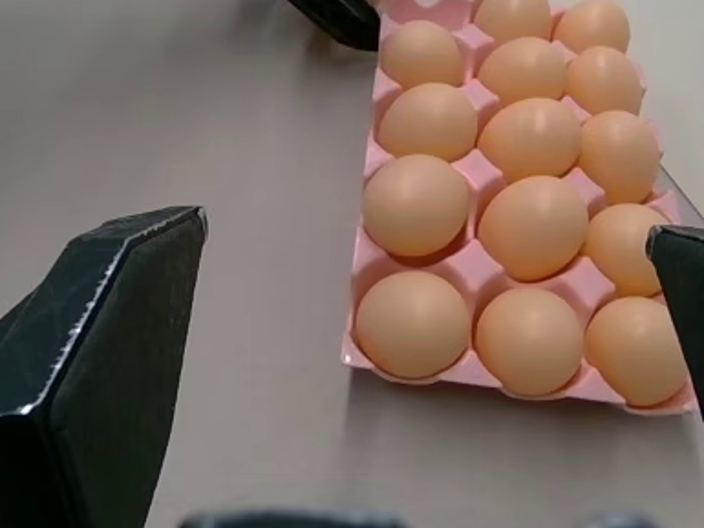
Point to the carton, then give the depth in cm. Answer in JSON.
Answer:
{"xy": [352, 355], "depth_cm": 26.6}

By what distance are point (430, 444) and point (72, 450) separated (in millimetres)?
229

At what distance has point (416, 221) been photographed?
27.7 centimetres

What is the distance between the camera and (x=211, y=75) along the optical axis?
374 mm

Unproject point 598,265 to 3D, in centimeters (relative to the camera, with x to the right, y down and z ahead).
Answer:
(9.9, 0.1, 28.8)

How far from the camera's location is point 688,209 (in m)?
0.36

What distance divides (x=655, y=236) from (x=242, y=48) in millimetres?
323

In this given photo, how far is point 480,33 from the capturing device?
37.2 centimetres

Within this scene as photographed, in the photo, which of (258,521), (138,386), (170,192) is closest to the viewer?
(258,521)

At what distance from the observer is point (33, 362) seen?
63 millimetres

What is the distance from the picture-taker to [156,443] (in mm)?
83

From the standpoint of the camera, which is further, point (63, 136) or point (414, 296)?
point (63, 136)

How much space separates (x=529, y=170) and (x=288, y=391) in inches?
5.46

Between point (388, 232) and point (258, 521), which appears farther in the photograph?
point (388, 232)

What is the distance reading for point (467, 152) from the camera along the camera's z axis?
316mm

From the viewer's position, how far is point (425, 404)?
288 mm

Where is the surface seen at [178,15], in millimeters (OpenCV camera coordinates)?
(-97, -139, 396)

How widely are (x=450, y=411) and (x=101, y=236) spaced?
0.23 metres
